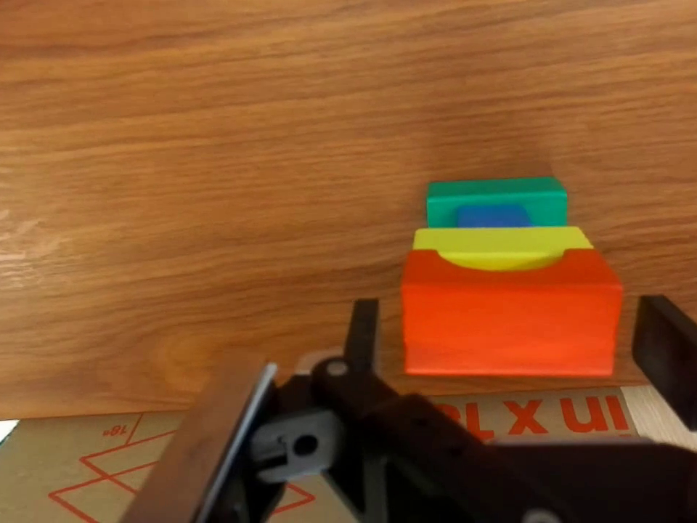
Reading the photo row by row from the top, which of the red block at (517, 322) or the green block at (536, 193) would you reach first? Format: JSON
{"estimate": "the green block"}

Counting pixel rows from the top of the image, which of the red block at (517, 322) or the green block at (536, 193) has the higher row index? Format: JSON
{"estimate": "the red block"}

After exchanging the positions of the green block at (536, 193) and the red block at (517, 322), would the camera see the red block at (517, 322) as the more distant of the two? Format: JSON
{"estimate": "yes"}

Sweeping your eyes across from the right edge, would the yellow block at (488, 249) be seen before or after the midpoint? Format: JSON
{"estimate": "before"}

If the green block at (536, 193) were picked up and set down right beside the red block at (517, 322), would it have moved mostly away from the camera or toward the camera? Format: JSON
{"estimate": "toward the camera"}

